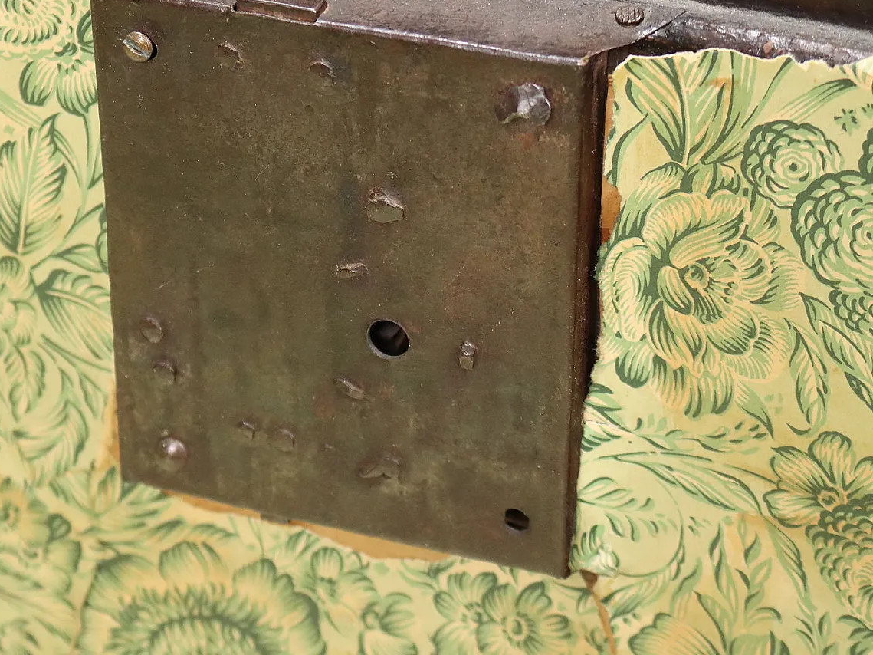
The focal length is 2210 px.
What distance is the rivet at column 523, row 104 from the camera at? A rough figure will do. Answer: roughly 41 cm
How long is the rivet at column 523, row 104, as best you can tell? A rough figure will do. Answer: roughly 1 cm
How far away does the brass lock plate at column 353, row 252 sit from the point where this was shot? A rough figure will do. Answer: roughly 44 cm
